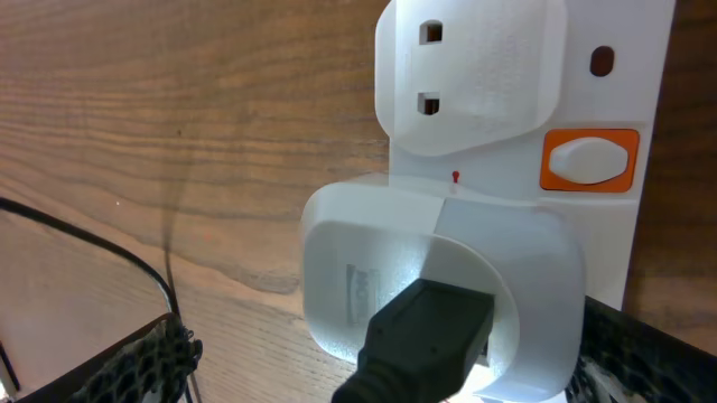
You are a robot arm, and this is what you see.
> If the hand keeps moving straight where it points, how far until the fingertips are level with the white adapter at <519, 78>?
Roughly 0.020 meters ahead of the tips.
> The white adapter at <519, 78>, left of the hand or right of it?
Right, judging by the image.
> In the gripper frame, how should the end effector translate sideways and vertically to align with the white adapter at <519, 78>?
It's 0.040 meters to the right and 0.061 meters up in the gripper's frame.
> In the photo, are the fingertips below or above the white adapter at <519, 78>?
In the photo, the fingertips are below the white adapter at <519, 78>.
